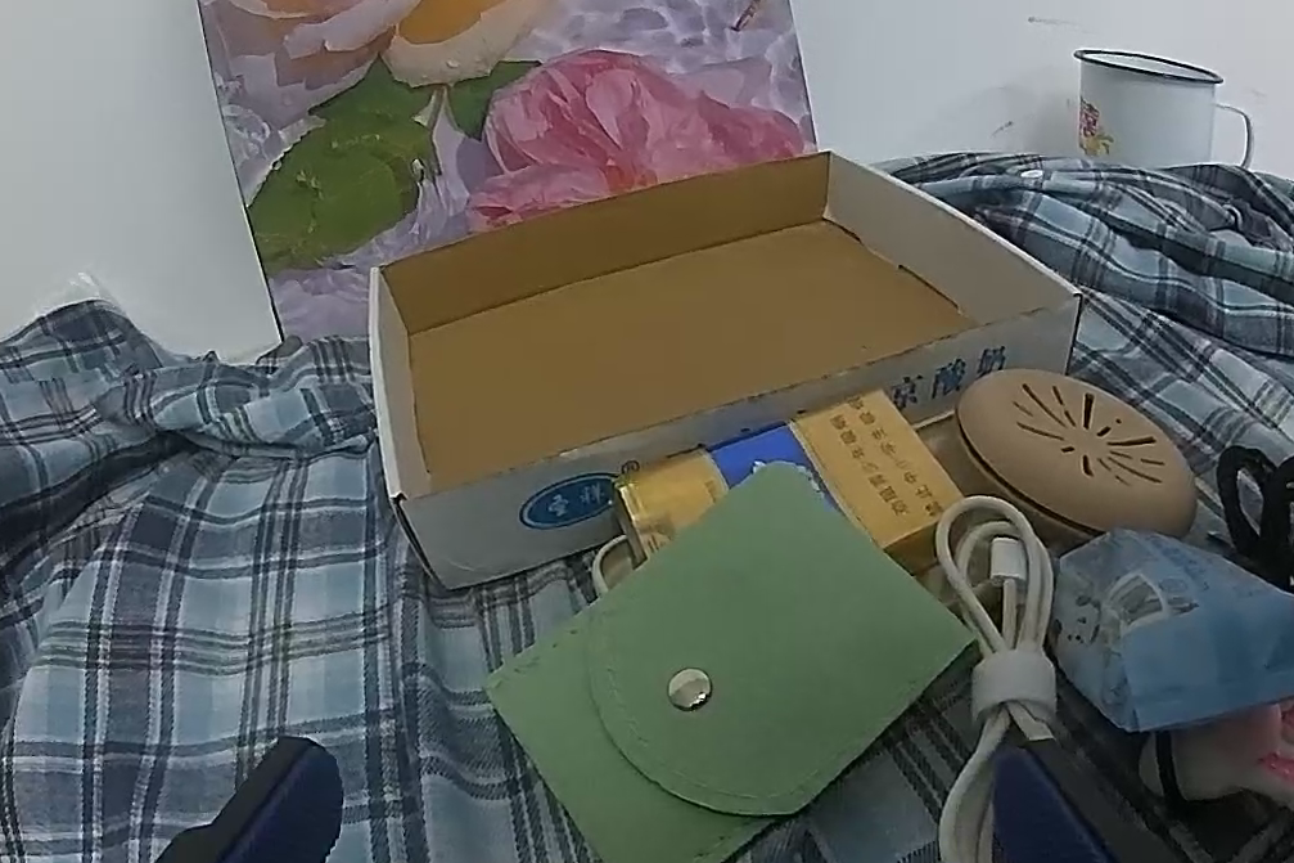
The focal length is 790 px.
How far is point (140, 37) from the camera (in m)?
0.296
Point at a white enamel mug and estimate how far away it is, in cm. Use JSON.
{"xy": [1152, 108], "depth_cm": 37.9}
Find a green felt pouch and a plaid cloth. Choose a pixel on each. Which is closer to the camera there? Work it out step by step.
Green felt pouch: at (808, 637), depth ≈ 17.6 cm
Plaid cloth: at (152, 567), depth ≈ 23.7 cm
Comparison: 17.6 < 23.7
Closer to the camera: green felt pouch
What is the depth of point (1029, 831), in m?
0.096
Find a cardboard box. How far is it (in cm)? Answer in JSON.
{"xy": [573, 346], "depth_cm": 33.0}
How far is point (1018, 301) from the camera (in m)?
0.282
